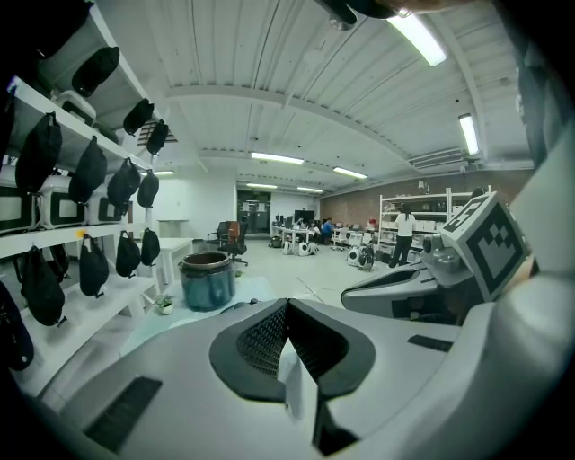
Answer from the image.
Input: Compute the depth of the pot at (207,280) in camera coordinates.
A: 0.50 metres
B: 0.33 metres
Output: A
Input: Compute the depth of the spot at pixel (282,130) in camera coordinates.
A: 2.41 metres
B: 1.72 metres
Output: A
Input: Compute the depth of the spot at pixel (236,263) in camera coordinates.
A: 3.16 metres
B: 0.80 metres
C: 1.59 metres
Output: A
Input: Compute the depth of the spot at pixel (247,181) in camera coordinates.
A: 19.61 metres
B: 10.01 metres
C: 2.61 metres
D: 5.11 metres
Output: D
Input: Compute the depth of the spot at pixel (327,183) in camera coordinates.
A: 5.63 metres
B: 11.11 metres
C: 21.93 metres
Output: A
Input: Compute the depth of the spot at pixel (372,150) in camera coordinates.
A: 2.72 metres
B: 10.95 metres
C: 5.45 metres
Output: A
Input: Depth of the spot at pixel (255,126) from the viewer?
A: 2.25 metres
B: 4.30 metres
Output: A
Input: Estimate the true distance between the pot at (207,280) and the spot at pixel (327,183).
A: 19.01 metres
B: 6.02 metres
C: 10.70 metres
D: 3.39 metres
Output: B
